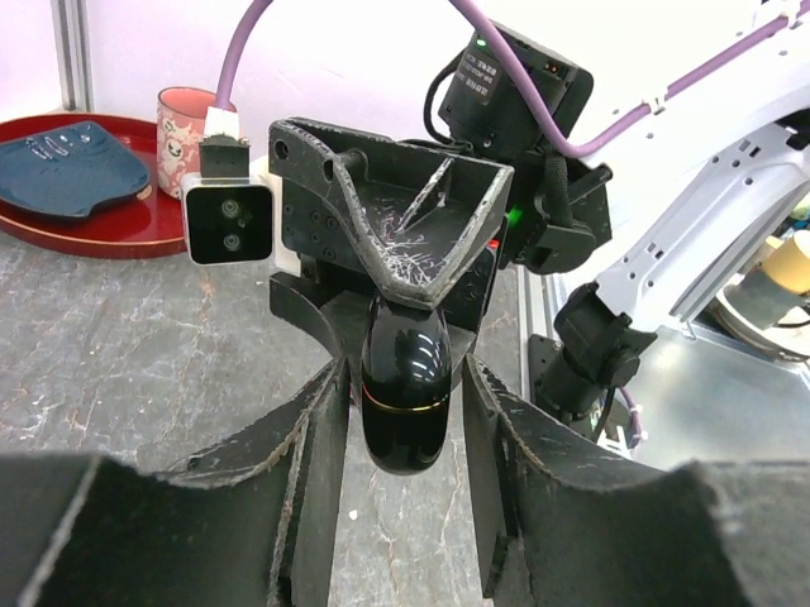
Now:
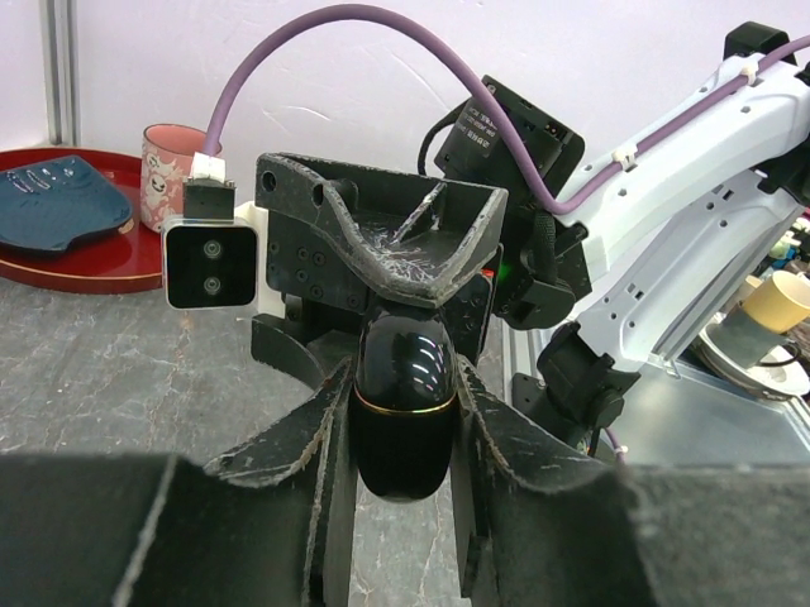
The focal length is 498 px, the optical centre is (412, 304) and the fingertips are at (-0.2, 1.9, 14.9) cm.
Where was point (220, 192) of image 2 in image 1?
[235, 151]
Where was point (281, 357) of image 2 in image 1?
[299, 318]
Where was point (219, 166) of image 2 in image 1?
[233, 121]
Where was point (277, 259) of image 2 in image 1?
[292, 221]
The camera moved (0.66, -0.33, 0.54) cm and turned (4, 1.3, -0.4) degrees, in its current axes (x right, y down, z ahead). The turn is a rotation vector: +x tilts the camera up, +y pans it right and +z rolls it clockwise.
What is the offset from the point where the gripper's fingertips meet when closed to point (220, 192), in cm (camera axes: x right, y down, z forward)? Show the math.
Same point in image 1: (235, 151)
Lens distortion: small
Corrected for the turn = (235, 151) rotated by (-4, -1.3, 0.4) degrees = (227, 186)
Shift in x = 227 - 220 = 7 px, too small to triangulate
Estimated depth ~ 23.2 cm
Right of the camera = (x - centre x) * depth / focal length = (220 - 412) * 23.2 / 498 = -8.9 cm
Down from the camera = (y - centre y) * depth / focal length = (192 - 304) * 23.2 / 498 = -5.2 cm
From the fingertips = (right, down, depth) - fingertips = (-8.9, -5.2, 23.2) - (-0.2, 1.9, 14.9) = (-8.7, -7.1, 8.3) cm
Would the fingertips close on that exact spot? no
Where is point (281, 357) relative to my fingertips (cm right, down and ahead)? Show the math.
Same point in image 1: (299, 318)
Lens distortion: small
Corrected for the turn = (299, 318) rotated by (-4, -1.3, 0.4) degrees = (286, 352)
Shift in x = 286 - 281 = 5 px, too small to triangulate
Estimated depth ~ 21.2 cm
Right of the camera = (x - centre x) * depth / focal length = (281 - 412) * 21.2 / 498 = -5.6 cm
Down from the camera = (y - centre y) * depth / focal length = (357 - 304) * 21.2 / 498 = 2.3 cm
From the fingertips = (right, down, depth) - fingertips = (-5.6, 2.3, 21.2) - (-0.2, 1.9, 14.9) = (-5.4, 0.4, 6.3) cm
Would the fingertips close on that exact spot? no
